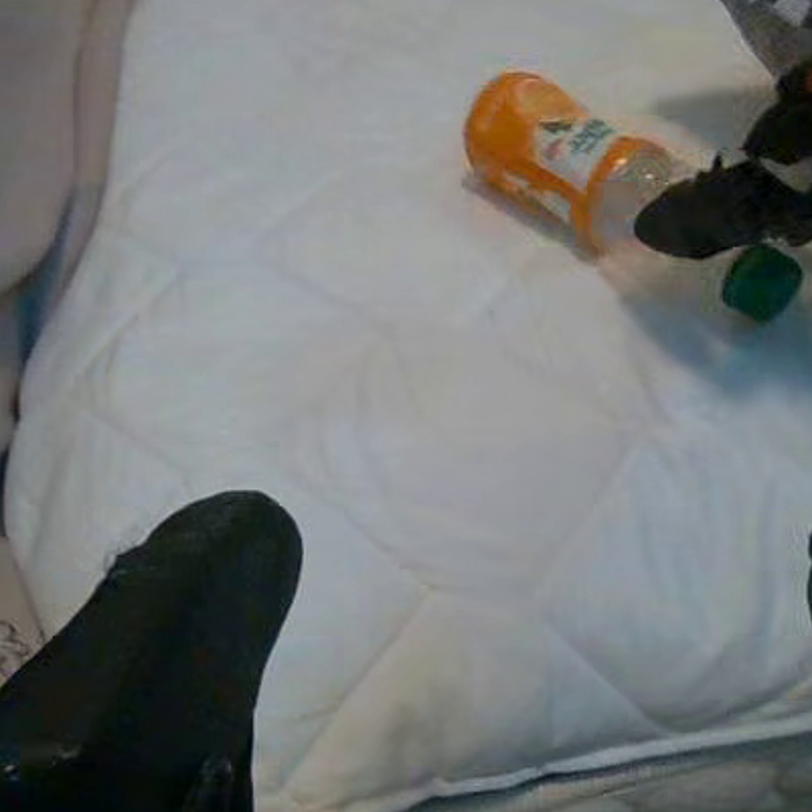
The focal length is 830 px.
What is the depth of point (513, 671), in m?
0.304
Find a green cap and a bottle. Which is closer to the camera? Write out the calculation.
Green cap: at (764, 280), depth ≈ 33.7 cm
Bottle: at (547, 154), depth ≈ 37.8 cm
Depths: 33.7 < 37.8
Answer: green cap
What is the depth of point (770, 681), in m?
0.322
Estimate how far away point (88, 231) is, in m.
0.440
